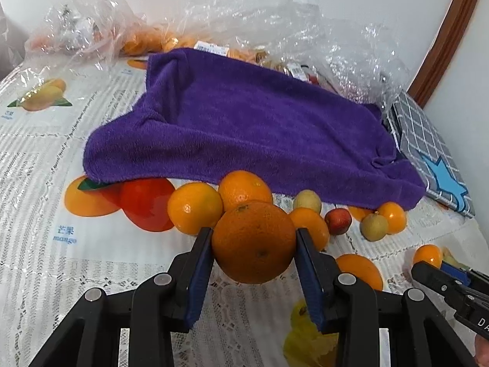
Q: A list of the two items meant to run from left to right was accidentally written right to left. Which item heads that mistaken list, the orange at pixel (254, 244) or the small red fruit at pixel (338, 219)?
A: The small red fruit
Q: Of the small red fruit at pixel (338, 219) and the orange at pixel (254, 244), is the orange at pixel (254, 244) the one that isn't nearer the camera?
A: No
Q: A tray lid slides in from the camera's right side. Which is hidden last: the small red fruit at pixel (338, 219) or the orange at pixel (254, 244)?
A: The orange
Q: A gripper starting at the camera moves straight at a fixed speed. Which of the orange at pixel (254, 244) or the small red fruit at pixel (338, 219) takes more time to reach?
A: The small red fruit
